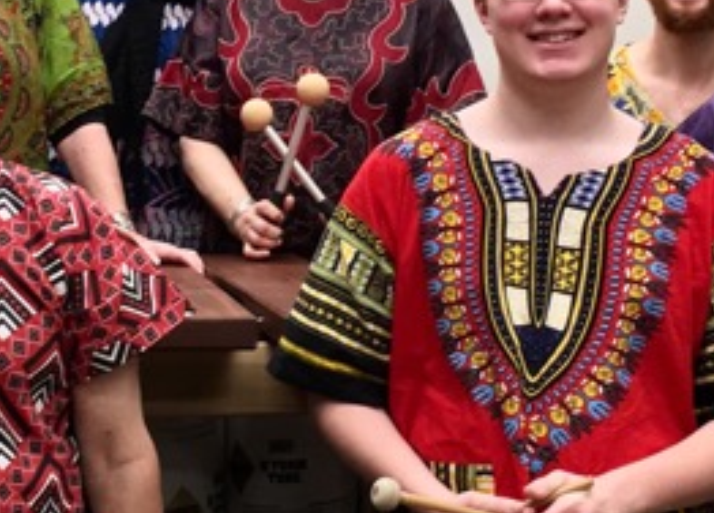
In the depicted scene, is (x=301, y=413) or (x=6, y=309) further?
(x=301, y=413)

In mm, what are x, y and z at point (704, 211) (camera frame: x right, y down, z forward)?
(385, -51, 2233)

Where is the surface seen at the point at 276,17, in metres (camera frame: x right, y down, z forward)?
(-0.14, -0.41, 3.35)

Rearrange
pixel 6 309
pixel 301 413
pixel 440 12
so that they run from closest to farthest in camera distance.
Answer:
pixel 6 309 → pixel 301 413 → pixel 440 12

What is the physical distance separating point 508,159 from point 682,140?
0.68ft

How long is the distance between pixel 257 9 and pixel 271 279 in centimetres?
61

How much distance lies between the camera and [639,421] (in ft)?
7.18

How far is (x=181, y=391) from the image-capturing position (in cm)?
265

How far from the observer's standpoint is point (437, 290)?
7.33ft

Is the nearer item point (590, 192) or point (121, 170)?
point (590, 192)

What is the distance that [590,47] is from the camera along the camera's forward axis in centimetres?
220

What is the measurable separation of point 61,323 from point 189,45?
1.24 meters

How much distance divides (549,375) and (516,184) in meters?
0.22

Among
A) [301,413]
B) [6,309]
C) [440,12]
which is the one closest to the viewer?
[6,309]

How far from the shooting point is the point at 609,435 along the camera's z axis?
2.18m

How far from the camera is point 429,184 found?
2.26 metres

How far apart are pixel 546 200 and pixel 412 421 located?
11.5 inches

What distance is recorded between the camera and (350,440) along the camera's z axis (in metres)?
2.23

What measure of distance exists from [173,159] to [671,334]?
4.74ft

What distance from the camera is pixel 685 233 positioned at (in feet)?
7.29

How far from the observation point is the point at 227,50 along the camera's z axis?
10.9 feet

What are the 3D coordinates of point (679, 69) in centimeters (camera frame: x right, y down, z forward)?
(54, -32, 336)

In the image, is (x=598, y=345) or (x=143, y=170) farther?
(x=143, y=170)
